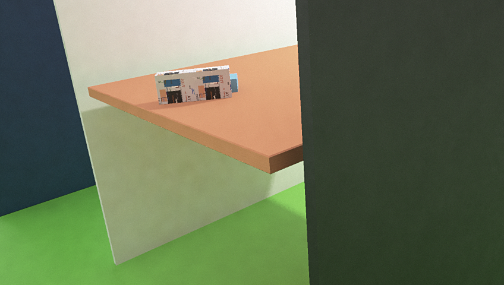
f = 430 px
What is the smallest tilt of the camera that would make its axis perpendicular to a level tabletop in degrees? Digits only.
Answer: 70
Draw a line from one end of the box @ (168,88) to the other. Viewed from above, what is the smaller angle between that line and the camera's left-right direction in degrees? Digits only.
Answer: 4
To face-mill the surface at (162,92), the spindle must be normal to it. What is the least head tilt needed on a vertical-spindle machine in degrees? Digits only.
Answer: 90
